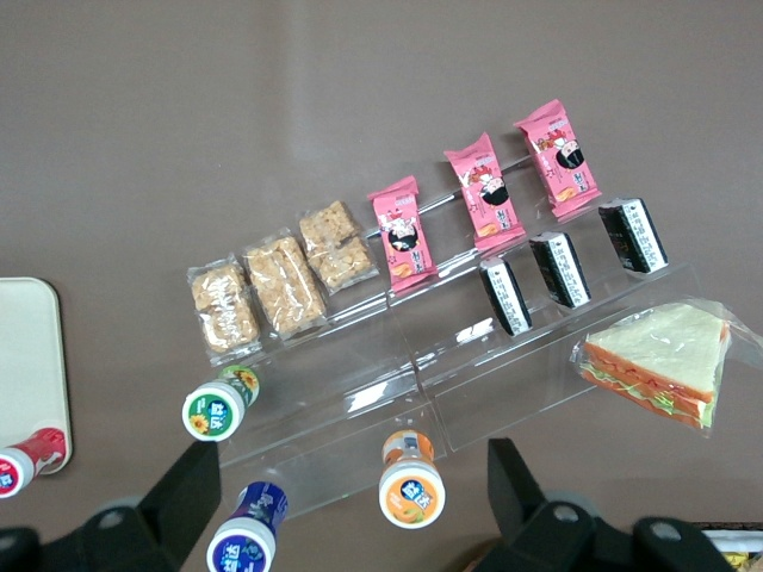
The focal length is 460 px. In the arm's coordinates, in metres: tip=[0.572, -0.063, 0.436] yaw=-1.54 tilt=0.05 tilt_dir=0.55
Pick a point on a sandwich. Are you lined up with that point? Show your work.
Sandwich: at (661, 356)
Where the gripper would land: (389, 298)
Gap right in the image ≈ 0.228 m
Gap up in the image ≈ -0.029 m
Image right, in the arm's axes = (cos(yaw), sin(yaw)) = (cos(-1.54), sin(-1.54)) = (0.031, -1.000)
Image up, in the arm's axes = (-sin(yaw), cos(yaw)) = (1.000, 0.031)
Move = gap right × image right + gap up × image up = 0.228 × (0.031, -1.000) + (-0.029) × (1.000, 0.031) = (-0.022, -0.229) m
Goal = tip + move = (0.572, -0.063) + (-0.022, -0.229) = (0.550, -0.292) m
Distance to move = √((-0.022)² + (-0.229)²) = 0.230 m
Lined up (within 0.02 m)? 0.230 ≥ 0.02, so no
